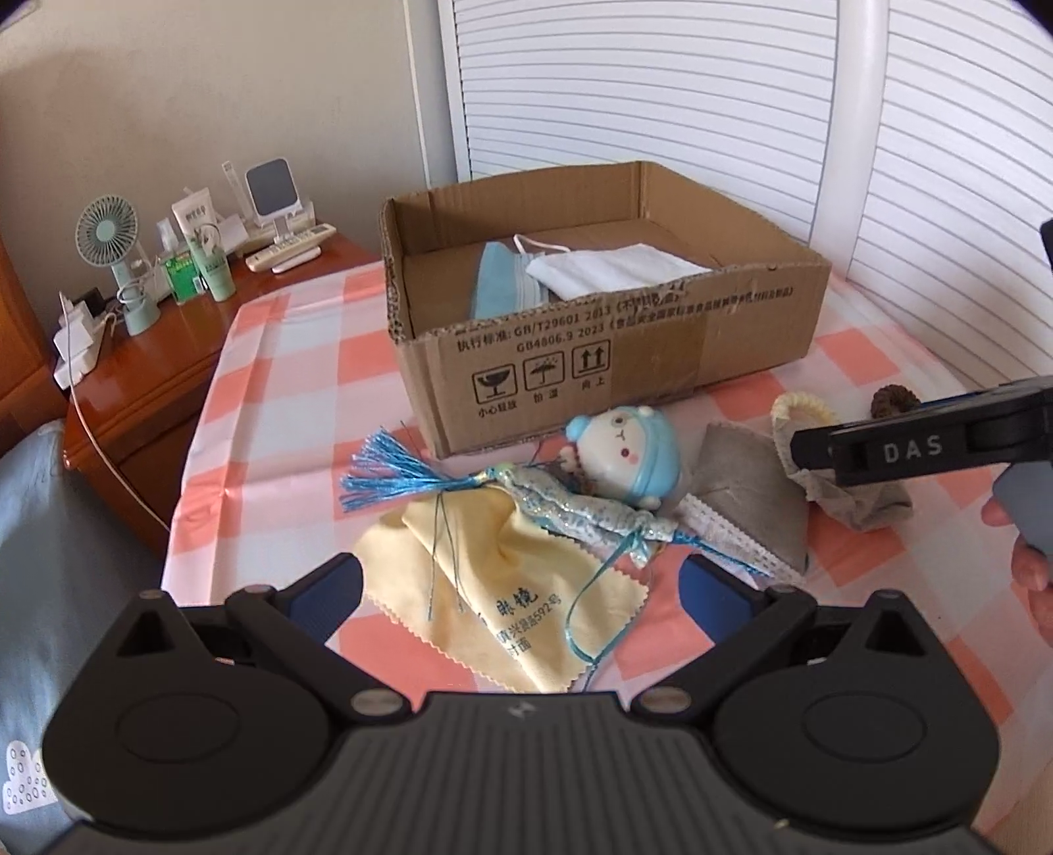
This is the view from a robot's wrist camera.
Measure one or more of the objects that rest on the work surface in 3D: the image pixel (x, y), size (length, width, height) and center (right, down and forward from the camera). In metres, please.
gray fabric pouch: [740, 498]; [0.079, 0.064, 0.020]; [0.109, 0.031, 0.216] m

